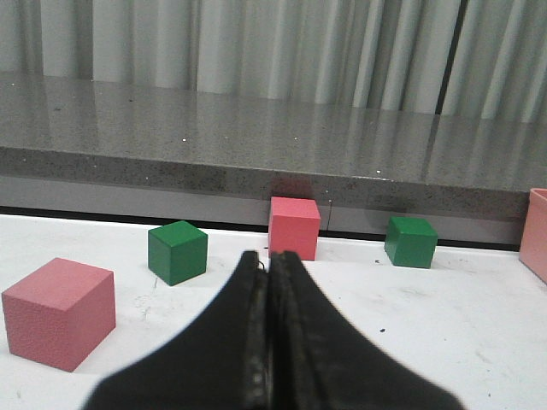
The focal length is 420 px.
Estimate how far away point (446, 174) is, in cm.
61.9
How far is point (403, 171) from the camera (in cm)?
61.6
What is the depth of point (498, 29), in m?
1.118
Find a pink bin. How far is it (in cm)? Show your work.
Position in the image: (532, 255)
Edge pixels: (533, 189), (533, 271)
Span in pixels = 271 − 189 = 82 px
True span ≈ 10.7 cm
Distance = focal length × true span ÷ span in pixels = 420 × 10.7 ÷ 82 = 54.8 cm
